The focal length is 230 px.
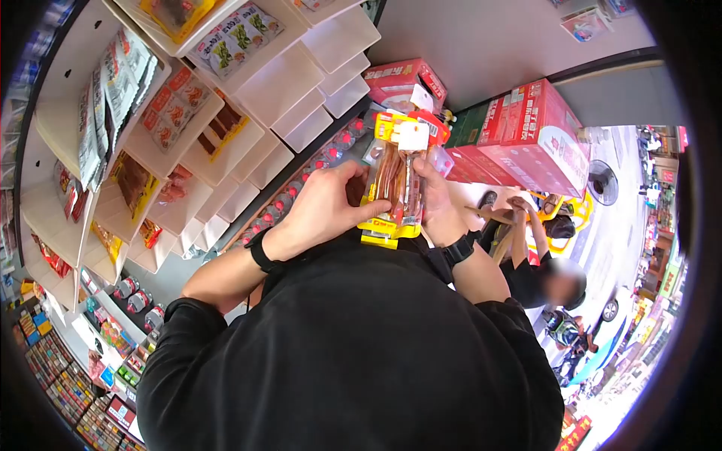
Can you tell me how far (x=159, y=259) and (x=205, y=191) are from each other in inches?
13.13

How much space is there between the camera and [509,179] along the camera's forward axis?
0.950 meters

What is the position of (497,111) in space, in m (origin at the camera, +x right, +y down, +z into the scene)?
(0.628, -0.375, 0.716)

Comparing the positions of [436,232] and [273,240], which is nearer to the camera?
[273,240]

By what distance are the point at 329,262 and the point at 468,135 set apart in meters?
0.923

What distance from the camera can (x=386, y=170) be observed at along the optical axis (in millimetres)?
320

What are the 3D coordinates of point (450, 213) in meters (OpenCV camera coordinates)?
(0.185, 0.014, 0.363)

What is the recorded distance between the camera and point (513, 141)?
57.0 centimetres

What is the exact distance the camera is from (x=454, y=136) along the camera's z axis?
0.995m

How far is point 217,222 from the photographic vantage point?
97.8cm

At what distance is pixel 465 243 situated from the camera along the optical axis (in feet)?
1.143

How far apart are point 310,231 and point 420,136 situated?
200 mm

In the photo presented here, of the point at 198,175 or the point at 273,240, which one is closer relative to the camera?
the point at 273,240

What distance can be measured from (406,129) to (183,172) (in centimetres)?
63.9

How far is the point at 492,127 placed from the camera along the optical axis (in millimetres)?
735

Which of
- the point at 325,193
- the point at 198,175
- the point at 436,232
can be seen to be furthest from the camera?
the point at 198,175

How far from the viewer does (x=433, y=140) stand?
0.325 metres

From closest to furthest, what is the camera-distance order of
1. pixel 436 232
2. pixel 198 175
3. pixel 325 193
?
pixel 325 193 < pixel 436 232 < pixel 198 175

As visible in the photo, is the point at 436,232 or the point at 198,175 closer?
the point at 436,232

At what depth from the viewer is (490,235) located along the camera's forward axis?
1.349 meters

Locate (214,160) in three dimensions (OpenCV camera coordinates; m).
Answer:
(-0.385, -0.134, 0.612)

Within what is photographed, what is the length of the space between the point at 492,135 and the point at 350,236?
0.742 metres

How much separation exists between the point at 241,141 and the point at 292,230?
45.8 cm
